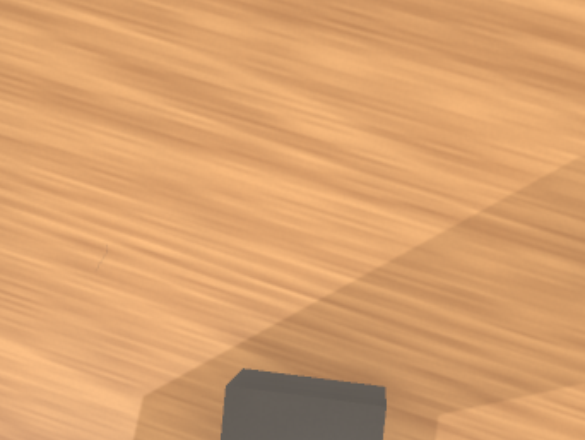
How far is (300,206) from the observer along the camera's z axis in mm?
130

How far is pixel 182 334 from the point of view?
0.435 ft

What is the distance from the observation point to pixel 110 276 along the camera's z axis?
0.135 m

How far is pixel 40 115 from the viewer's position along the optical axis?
13.8cm

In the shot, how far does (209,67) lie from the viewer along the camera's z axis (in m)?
0.133

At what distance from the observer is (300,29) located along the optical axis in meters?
0.131

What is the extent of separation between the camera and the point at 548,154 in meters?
0.124

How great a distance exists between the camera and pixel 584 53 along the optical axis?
124 millimetres
